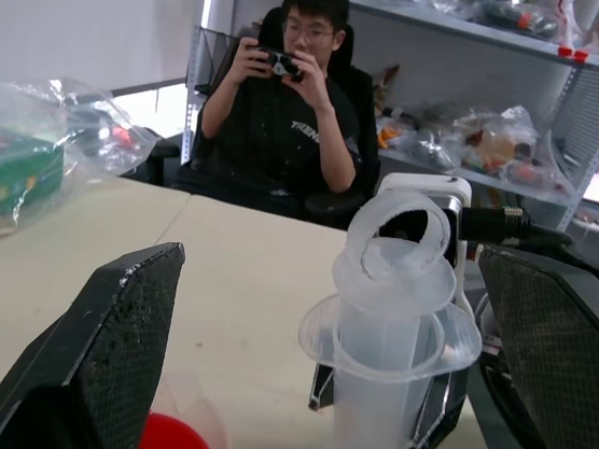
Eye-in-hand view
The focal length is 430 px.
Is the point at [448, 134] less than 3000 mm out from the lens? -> Yes
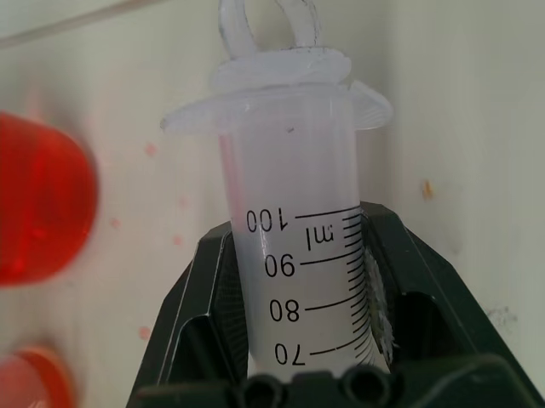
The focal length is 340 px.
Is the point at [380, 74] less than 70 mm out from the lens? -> No
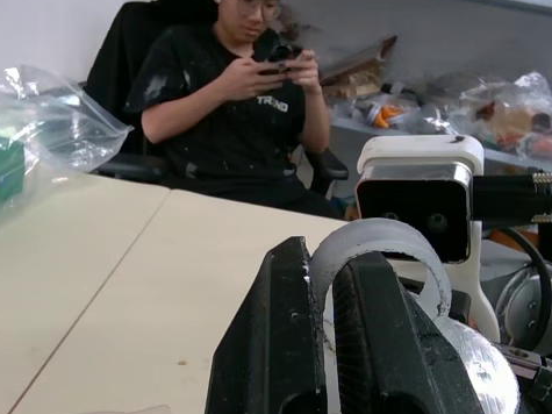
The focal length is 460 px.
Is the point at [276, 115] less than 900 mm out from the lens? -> No
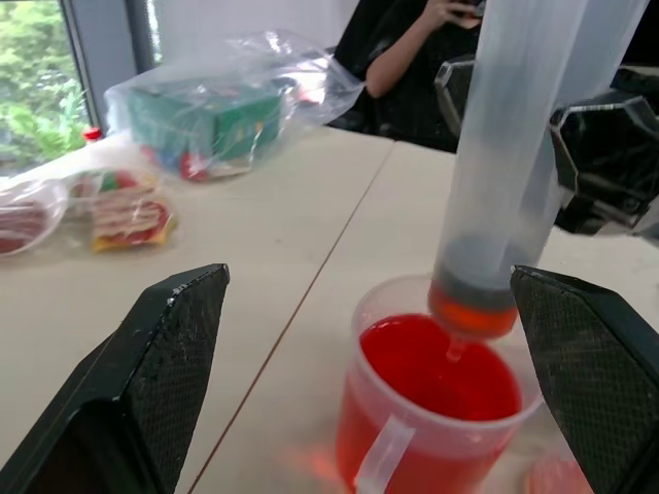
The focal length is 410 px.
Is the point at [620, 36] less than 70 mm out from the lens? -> No
